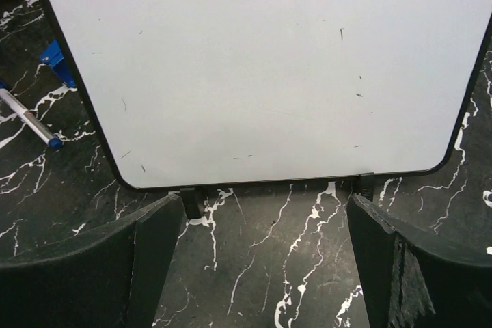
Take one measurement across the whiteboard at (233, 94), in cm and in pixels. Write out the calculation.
Physical span: about 28.8 cm
Endpoints: (86, 94), (465, 94)
Span in the image = 465 - 86 = 379 px
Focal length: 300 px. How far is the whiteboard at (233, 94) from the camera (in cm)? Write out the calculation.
Depth = focal length * physical span / span in the image = 300 * 28.8 / 379 = 22.8 cm
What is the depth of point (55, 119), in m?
0.32
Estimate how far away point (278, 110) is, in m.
0.23
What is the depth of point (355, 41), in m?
0.20
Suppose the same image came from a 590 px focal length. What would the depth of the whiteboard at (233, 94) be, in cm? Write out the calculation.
Depth = focal length * physical span / span in the image = 590 * 28.8 / 379 = 44.8 cm
